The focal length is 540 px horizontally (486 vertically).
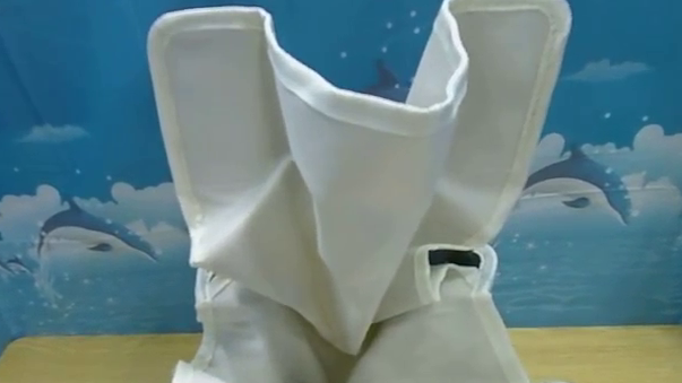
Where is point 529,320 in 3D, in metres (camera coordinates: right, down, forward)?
(0.268, 0.204, 0.772)

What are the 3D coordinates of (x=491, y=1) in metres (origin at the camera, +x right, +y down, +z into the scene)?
(0.067, -0.093, 0.273)

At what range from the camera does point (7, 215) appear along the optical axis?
0.646 m

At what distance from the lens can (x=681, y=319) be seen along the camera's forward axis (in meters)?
0.823

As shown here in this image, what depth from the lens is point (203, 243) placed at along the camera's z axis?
29.6 cm

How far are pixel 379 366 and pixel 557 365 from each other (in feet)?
1.487

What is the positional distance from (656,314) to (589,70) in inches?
17.37

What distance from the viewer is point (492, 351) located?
33.5 centimetres

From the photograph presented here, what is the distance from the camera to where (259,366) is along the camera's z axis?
33.3 cm

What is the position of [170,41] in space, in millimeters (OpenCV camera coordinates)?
(-82, -79, 269)

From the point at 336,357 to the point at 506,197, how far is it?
0.606ft

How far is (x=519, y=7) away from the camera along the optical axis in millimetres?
272

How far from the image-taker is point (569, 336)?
758 mm

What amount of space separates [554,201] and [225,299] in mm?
488

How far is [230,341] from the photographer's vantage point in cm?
34.8

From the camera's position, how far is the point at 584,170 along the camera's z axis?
2.180 feet
